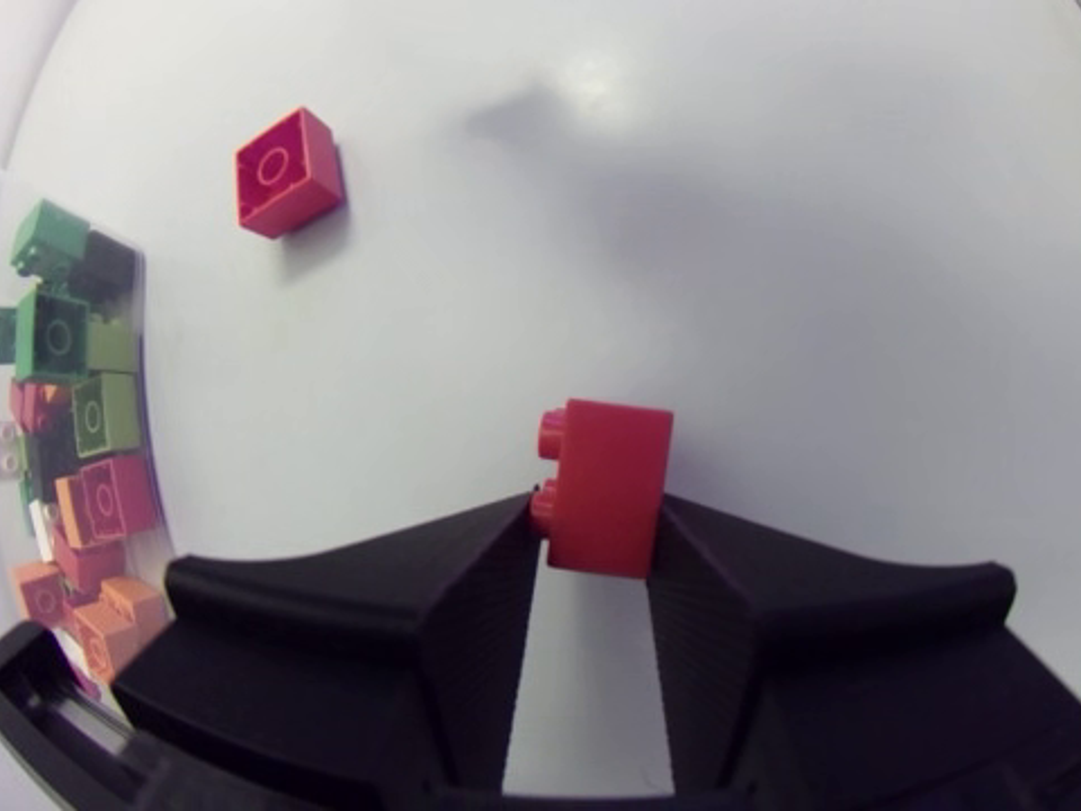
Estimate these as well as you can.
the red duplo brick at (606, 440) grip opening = 2 cm.
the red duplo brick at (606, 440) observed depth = 9 cm.
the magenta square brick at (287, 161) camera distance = 13 cm.
